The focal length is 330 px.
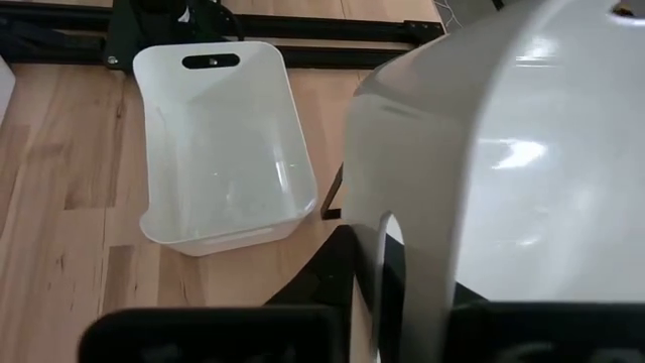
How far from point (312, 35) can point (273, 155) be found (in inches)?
7.61

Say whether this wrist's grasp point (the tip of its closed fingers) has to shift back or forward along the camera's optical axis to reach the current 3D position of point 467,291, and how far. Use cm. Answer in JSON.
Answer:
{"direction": "back", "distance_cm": 4.5}

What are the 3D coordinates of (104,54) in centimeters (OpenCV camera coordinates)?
(-25.0, -14.2, 36.0)

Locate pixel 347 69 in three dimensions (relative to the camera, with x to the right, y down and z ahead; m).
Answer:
(0.026, -0.158, 0.453)

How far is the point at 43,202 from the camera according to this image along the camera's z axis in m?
0.309

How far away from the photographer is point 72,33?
0.382 meters

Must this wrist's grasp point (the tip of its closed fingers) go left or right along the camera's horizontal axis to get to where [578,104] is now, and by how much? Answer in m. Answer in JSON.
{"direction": "right", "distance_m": 0.105}

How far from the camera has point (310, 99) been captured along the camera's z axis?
0.419 metres

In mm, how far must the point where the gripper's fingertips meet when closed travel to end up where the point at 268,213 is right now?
247

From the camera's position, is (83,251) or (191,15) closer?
(83,251)

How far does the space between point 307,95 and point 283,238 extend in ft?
0.629

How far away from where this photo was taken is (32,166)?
12.59 inches

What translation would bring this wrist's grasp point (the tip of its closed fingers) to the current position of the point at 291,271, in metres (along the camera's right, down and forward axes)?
(-0.047, 0.070, 0.215)

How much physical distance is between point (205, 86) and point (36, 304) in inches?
9.93

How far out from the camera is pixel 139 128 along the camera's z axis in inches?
14.08

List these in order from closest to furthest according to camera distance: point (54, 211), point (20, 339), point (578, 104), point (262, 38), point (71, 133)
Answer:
point (578, 104)
point (20, 339)
point (54, 211)
point (71, 133)
point (262, 38)

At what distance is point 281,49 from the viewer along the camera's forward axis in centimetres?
42.9

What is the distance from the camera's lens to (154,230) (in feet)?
0.824

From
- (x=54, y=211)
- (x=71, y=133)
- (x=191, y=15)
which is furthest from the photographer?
(x=191, y=15)

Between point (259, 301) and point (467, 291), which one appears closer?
point (467, 291)

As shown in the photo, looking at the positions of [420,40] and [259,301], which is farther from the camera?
[420,40]

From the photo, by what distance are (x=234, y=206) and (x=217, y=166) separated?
50 mm

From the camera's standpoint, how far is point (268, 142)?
1.237 feet

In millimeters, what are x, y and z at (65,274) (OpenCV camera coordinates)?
(-234, 82, 287)

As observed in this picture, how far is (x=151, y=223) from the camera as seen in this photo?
0.822 feet

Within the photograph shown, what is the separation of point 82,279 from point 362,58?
1.332 feet

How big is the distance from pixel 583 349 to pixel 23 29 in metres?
0.517
